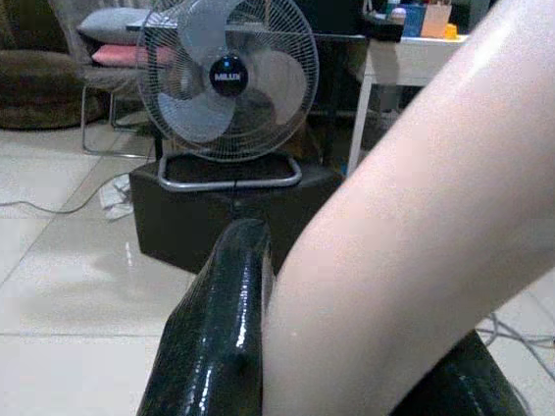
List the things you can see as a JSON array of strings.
["fan", "dark box", "glossy black object", "pale limb-like shape", "chair", "cushions", "white table", "brown sofa", "cables", "crumpled white item", "tiled floor"]
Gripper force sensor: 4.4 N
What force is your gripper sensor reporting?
My gripper force sensor reads 4.4 N.
The surface at (435, 257) to the surface at (509, 185), how far?
1.7 cm.
What's the distance to the point at (417, 232) from the camera position?
6.7 cm.
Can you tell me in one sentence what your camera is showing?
A room with a pale tiled floor, where a metal fan stands on a dark box behind a glossy black object and a large, smooth, pale limb-like shape.
What's the range from the camera to the surface at (447, 30)?
110.0 cm.
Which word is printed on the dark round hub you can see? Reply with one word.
MILUX
How far apart are the surface at (138, 218) and the point at (417, 232) in real space, point to point?
110.4 cm.
